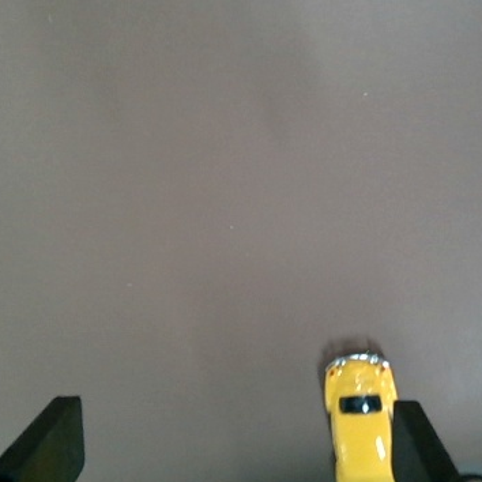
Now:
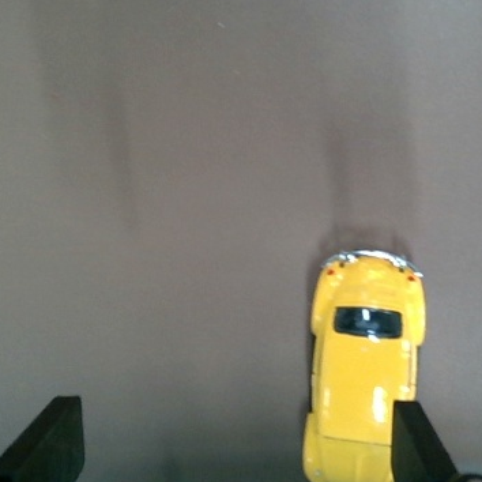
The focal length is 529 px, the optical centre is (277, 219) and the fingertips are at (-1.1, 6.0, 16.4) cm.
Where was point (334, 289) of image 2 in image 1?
[336, 384]
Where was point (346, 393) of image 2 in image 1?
[356, 447]
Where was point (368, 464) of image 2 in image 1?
out of view
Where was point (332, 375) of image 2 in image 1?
[345, 437]
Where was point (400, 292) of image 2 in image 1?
[377, 379]
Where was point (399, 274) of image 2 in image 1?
[375, 367]
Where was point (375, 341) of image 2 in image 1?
[367, 415]
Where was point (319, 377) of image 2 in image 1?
[337, 440]
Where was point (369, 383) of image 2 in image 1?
[369, 439]
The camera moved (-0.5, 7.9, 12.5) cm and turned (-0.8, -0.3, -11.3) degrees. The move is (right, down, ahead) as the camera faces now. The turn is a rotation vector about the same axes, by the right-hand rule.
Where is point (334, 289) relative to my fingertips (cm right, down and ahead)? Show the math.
Same point in image 1: (336, 384)
Lens distortion: small
Corrected for the turn = (336, 384) rotated by (0.8, 0.3, 11.3) degrees = (306, 385)
Disparity in y = 385 − 289 = 96 px
Pixels from centre = 385 − 219 = 166 px
Depth = (focal length × move down − pixels from centre × move ahead) / disparity = (529 × 7.9 − 166 × 12.5) / 96 = (4179.1 − 2075) / 96 = 2104.1 / 96 = 21.9 cm
Right of the camera = (x − centre x) × depth / focal length = (334 − 277) × 21.9 / 529 = 2.4 cm
Down from the camera = (y − centre y) × depth / focal length = (289 − 219) × 21.9 / 529 = 2.9 cm
Offset = (right, down, depth) − fingertips = (2.4, 2.9, 21.9) − (-1.1, 6.0, 16.4) = (3.5, -3.1, 5.5) cm
Would the fingertips close on that exact spot? no
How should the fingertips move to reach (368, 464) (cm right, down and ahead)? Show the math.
Same point in image 1: out of view, so can't triangulate
Depth by eye ≈ 21.2 cm
Right of the camera = (x − centre x) × depth / focal length = (368 − 277) × 21.2 / 529 = 3.6 cm
Down from the camera = (y − centre y) × depth / focal length = (464 − 219) × 21.2 / 529 = 9.8 cm
Offset = (right, down, depth) − fingertips = (3.6, 9.8, 21.2) − (-1.1, 6.0, 16.4) = (4.7, 3.8, 4.8) cm
Would the fingertips close on that exact spot? no
